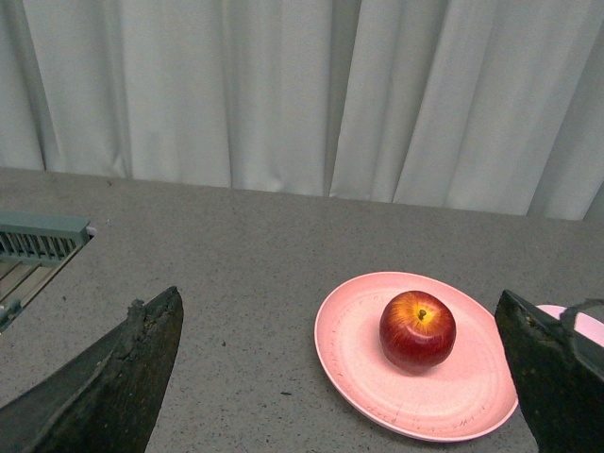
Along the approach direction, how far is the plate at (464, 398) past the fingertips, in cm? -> 17.2 centimeters
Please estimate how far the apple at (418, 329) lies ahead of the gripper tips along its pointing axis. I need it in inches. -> 8.0 inches
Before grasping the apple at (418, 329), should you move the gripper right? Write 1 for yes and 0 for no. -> 1
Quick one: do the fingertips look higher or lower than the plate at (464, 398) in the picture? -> higher
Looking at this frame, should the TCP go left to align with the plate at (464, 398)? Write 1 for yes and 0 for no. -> 0
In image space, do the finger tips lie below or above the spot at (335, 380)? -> above
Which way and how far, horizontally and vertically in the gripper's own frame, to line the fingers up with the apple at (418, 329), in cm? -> right 11.0 centimeters; down 21.1 centimeters
